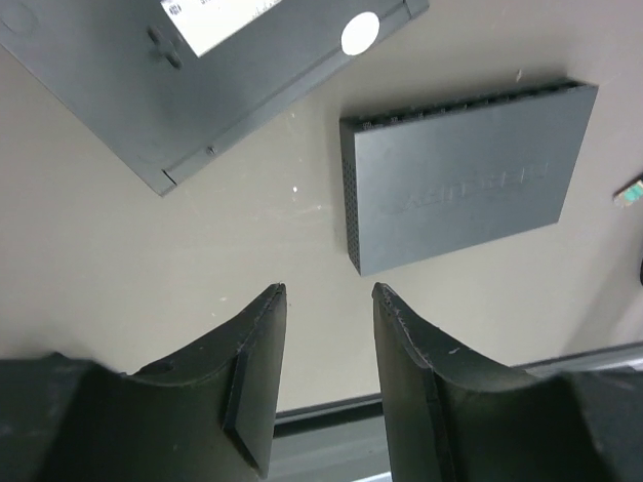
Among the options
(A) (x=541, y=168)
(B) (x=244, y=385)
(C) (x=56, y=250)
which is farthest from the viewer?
(A) (x=541, y=168)

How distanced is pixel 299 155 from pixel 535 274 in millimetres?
260

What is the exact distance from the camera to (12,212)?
207 millimetres

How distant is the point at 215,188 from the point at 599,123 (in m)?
0.27

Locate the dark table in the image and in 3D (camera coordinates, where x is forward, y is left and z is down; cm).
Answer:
[148,263], at (24.5, 10.6, 1.3)

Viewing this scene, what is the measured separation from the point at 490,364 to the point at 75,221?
222 millimetres

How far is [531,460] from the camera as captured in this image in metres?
0.04

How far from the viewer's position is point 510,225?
28.1 centimetres

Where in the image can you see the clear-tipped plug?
(634, 192)

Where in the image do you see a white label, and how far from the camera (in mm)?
[215,17], 164 mm

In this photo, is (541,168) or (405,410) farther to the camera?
(541,168)

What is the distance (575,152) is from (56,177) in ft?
1.02

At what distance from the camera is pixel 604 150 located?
0.993 ft

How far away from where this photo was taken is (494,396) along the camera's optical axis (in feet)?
0.14

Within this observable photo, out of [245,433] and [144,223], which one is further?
[144,223]

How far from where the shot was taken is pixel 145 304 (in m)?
0.26

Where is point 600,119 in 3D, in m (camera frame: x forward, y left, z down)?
(0.285, -0.202, -0.088)

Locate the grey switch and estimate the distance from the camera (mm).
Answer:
(465, 190), 252 mm

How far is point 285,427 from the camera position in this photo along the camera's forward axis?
387 millimetres

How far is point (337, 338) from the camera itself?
0.33 m

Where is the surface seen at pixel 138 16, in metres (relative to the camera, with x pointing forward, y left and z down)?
(0.157, 0.072, -0.088)
